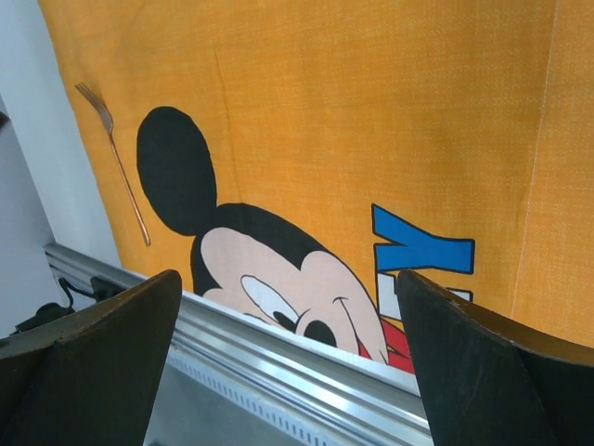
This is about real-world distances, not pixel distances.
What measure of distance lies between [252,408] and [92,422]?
45.4 centimetres

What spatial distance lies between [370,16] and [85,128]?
1.358 feet

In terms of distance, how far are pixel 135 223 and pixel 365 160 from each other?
0.36 m

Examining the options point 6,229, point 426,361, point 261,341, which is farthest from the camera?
point 6,229

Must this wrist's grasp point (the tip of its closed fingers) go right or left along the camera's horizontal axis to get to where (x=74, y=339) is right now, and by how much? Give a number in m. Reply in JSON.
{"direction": "left", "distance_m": 0.045}

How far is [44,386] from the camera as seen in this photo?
0.222 ft

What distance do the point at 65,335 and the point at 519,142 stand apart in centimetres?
22.7

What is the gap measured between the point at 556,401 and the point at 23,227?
90.0cm

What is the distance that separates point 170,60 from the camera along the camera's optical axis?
33.9cm

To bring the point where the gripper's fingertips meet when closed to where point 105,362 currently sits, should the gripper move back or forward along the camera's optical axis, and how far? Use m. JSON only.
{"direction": "back", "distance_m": 0.060}

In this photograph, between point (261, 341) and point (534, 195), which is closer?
point (534, 195)

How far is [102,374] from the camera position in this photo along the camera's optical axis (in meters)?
0.09

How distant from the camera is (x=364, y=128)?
0.834 ft

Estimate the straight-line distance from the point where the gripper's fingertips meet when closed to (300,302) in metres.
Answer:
0.22

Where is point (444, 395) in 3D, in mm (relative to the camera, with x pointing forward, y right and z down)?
(105, 43, 49)

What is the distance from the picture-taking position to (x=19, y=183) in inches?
27.78

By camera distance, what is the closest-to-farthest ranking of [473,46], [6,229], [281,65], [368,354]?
[473,46]
[281,65]
[368,354]
[6,229]

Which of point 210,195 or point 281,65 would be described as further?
point 210,195

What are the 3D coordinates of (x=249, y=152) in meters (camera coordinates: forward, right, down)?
(0.325, -0.043, -0.065)

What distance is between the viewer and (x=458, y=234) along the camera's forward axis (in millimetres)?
241

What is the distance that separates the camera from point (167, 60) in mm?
342

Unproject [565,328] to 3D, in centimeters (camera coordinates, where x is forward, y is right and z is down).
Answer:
(22.6, 16.9, 6.4)

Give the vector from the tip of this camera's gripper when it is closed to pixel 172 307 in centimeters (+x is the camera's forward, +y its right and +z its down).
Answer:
(-1.0, -4.4, 1.1)

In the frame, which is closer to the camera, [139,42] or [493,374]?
[493,374]

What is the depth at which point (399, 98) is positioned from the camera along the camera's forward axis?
9.13 inches

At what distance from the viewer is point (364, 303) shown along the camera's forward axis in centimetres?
31.3

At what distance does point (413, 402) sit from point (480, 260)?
0.17m
